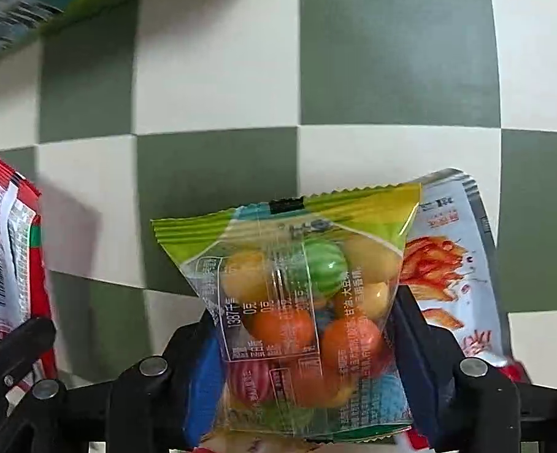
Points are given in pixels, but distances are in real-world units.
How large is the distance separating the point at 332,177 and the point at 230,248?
58 millimetres

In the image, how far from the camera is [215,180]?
0.158 m

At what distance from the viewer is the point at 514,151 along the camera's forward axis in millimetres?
122

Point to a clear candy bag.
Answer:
(297, 302)

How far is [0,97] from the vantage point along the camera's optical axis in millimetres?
188

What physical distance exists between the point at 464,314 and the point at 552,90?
9.5 cm

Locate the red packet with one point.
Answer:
(11, 247)

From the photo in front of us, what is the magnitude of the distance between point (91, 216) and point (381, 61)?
15.9 centimetres

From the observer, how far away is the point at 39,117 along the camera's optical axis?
183 mm

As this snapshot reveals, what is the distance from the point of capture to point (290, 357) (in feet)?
0.322

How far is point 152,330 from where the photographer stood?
18.7 cm

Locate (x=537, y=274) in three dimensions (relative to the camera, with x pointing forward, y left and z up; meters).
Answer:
(0.127, -0.104, -0.022)

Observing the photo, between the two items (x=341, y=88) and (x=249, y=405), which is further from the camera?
(x=341, y=88)

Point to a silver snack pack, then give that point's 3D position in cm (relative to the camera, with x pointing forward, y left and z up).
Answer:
[450, 271], at (13.1, -6.4, -1.8)

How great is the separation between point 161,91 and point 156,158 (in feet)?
0.100

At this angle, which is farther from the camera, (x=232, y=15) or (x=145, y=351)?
(x=145, y=351)

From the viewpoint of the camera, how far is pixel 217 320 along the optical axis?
3.97 inches

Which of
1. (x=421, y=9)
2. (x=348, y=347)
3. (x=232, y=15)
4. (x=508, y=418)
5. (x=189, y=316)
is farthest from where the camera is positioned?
(x=189, y=316)

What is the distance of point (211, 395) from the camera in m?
0.088

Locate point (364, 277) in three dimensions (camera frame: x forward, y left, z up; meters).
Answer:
(0.097, -0.022, -0.013)
